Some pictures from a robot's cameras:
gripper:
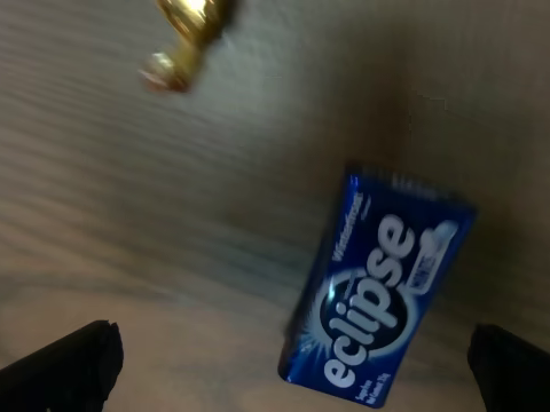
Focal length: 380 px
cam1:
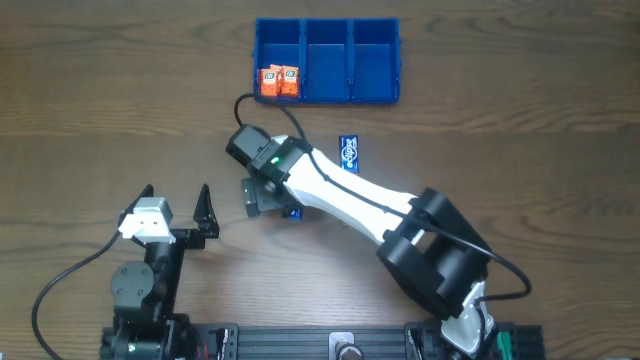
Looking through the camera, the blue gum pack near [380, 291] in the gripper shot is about 12.7 cm away.
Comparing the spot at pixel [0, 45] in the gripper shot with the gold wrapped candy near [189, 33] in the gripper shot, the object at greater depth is the spot at pixel [0, 45] in the gripper shot.
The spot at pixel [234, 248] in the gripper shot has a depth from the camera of 16.7 cm.
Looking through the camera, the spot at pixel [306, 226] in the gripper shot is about 15.8 cm away.
